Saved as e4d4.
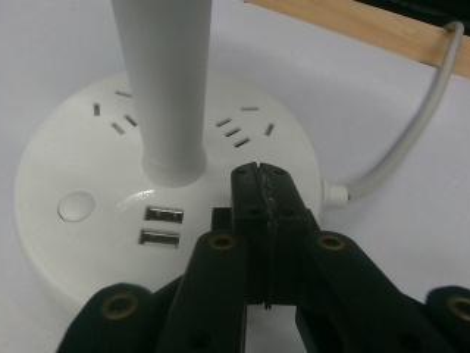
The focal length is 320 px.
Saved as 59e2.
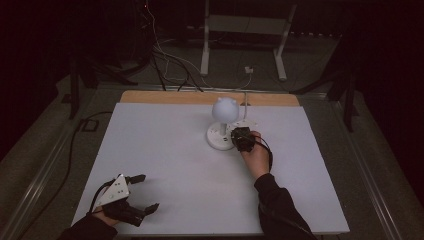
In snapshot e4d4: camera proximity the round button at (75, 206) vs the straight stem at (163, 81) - the straight stem
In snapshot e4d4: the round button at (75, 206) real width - 12 mm
